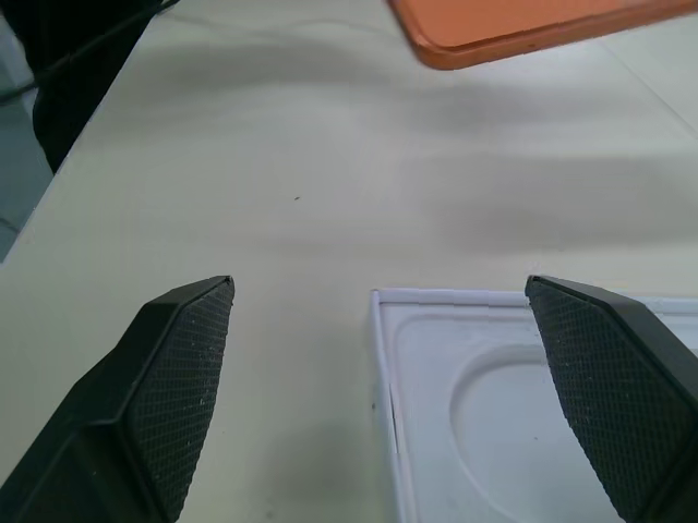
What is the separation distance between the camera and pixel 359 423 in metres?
0.135

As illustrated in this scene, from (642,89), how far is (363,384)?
0.339m

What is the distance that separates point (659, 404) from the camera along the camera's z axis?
6.0 cm

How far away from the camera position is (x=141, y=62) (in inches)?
11.59

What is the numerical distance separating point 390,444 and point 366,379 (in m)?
0.022

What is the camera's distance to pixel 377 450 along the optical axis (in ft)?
0.428

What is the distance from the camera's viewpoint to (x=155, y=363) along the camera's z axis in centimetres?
6.3

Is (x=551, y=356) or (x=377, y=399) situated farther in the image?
(x=377, y=399)

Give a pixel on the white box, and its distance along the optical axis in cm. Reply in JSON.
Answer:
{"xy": [491, 404], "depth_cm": 14.3}

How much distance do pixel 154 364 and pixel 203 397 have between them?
0.066ft

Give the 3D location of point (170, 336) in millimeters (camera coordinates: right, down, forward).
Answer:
(-27, 12, 68)

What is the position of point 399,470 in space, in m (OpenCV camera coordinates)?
(0.016, 0.062, 0.127)

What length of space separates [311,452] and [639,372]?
0.091m

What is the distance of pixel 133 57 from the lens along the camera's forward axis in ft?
0.983

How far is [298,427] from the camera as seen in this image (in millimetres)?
130

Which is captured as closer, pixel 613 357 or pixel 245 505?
pixel 613 357

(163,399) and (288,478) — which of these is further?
(288,478)

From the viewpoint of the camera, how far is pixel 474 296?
6.87 inches
